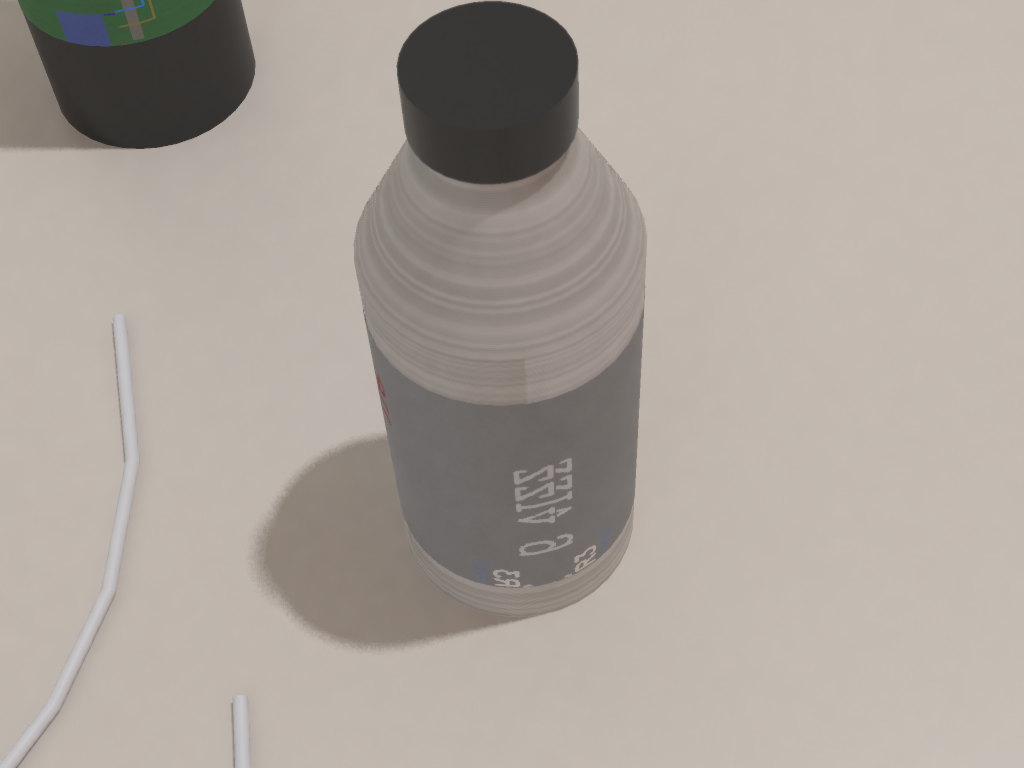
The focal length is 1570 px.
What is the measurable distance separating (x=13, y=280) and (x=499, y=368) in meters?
0.200

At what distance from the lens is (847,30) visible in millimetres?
470

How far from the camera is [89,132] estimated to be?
0.454 m

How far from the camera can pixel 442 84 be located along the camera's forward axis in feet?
0.838

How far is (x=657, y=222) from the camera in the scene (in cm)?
43.1

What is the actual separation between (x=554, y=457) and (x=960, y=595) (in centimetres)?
11.5

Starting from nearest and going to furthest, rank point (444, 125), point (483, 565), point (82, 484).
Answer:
point (444, 125)
point (483, 565)
point (82, 484)

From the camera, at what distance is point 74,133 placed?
18.05 inches

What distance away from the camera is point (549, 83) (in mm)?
255

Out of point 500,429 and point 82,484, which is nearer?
point 500,429

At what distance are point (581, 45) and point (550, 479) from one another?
0.197 m

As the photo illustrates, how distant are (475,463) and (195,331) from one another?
0.440 ft

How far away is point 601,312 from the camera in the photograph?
0.282m

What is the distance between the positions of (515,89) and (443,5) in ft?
0.789

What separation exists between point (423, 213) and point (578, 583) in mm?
119

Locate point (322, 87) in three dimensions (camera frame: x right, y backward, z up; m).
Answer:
(-0.056, -0.465, 0.088)

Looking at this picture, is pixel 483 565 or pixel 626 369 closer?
pixel 626 369

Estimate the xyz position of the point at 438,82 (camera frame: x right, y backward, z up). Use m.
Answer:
(-0.012, -0.256, 0.049)

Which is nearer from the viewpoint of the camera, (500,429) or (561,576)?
(500,429)

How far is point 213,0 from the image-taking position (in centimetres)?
42.9

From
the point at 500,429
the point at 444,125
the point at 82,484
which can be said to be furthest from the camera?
the point at 82,484

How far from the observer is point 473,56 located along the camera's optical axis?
25.9cm

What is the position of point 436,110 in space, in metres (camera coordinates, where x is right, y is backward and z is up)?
(-0.012, -0.252, 0.044)
